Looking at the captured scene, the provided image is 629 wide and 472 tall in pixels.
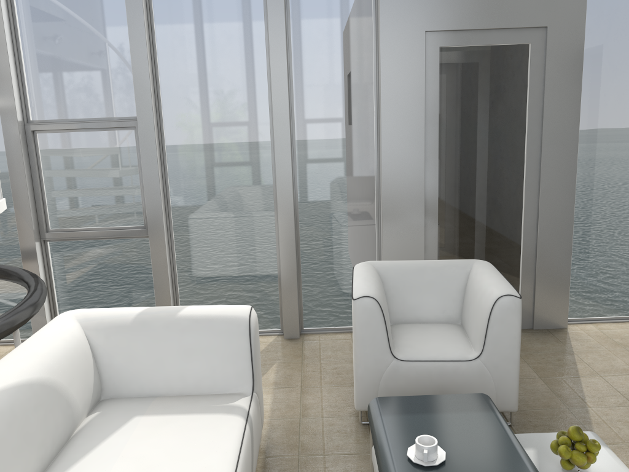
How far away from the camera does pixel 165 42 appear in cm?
368

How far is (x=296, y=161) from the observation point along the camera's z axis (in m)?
3.84

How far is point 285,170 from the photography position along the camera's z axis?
374cm

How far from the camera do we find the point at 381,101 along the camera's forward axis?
3.65m

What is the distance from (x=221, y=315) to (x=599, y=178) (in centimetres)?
293

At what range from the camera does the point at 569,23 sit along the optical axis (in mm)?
3562

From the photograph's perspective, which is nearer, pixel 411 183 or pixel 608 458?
pixel 608 458

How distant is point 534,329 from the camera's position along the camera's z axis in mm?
3989

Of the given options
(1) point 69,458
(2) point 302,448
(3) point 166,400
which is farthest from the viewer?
(2) point 302,448

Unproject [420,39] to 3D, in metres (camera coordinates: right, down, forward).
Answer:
(0.70, -1.29, 3.57)

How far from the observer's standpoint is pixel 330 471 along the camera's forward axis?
2.45 metres

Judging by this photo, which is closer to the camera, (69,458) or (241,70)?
(69,458)

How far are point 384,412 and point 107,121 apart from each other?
275cm

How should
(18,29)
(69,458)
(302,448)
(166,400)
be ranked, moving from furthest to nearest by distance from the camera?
(18,29)
(302,448)
(166,400)
(69,458)

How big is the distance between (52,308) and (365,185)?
97.4 inches

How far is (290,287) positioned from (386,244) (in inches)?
29.7

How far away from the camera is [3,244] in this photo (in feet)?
13.0

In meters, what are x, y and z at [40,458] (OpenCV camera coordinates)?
(-0.94, 0.77, 1.88)

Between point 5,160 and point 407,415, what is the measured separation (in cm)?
328

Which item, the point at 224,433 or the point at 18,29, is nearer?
the point at 224,433

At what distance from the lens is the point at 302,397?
312 centimetres

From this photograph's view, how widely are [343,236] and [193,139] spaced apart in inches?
49.5

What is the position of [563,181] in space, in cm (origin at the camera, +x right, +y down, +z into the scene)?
(172, -38, 377)
